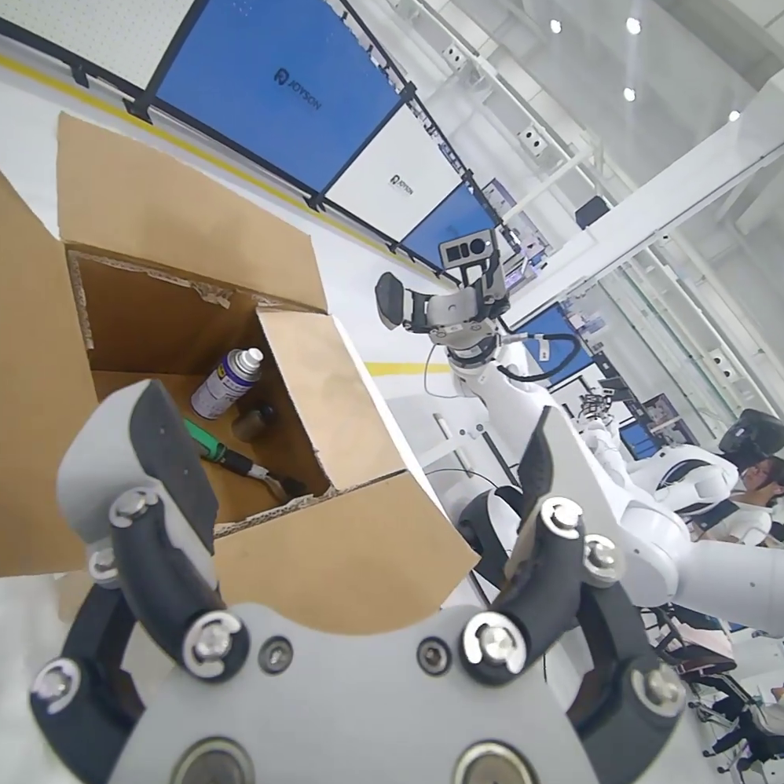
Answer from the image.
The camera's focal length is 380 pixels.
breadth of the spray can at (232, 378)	4.2 centimetres
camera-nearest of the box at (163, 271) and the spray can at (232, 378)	the box
